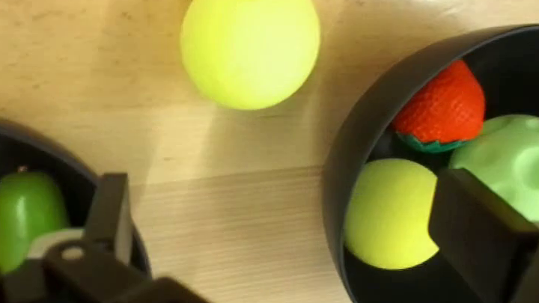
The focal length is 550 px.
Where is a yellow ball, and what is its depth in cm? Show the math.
Location: (387, 212)
Edges: (389, 158), (391, 269)
Size in the image = √((391 − 389)² + (269 − 158)²) = 111 px
Real size ≈ 5.8 cm
Distance = focal length × real size / size in the image = 550 × 5.8 / 111 = 28.7 cm
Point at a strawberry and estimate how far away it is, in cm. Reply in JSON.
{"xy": [443, 104], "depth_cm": 26.7}
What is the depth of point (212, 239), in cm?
31.5
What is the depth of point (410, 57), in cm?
26.6
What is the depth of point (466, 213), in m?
0.141
